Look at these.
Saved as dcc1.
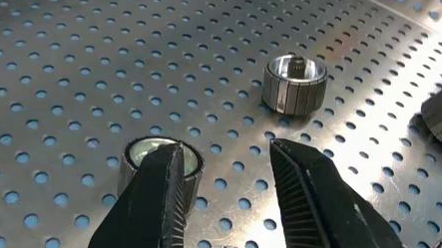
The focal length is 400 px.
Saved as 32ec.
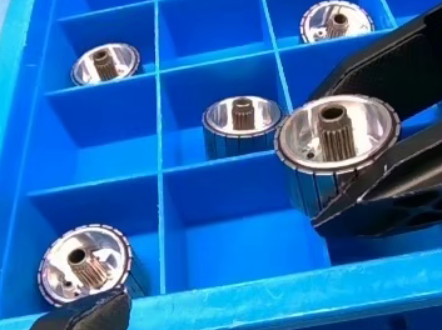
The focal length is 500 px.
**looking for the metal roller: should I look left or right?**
Right

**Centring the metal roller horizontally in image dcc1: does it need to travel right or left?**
Left

